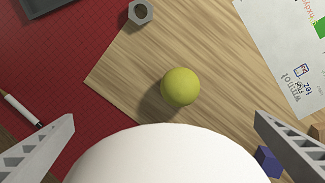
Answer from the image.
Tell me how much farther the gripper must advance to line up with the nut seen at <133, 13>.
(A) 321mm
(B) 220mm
B
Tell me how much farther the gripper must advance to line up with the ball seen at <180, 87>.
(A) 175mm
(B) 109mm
A
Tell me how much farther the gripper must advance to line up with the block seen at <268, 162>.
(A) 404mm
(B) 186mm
B
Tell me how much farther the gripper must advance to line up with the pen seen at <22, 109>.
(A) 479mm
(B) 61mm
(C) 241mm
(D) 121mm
C
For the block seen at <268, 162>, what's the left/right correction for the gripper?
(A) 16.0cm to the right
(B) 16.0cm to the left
A
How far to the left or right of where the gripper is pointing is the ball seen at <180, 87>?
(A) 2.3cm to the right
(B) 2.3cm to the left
A
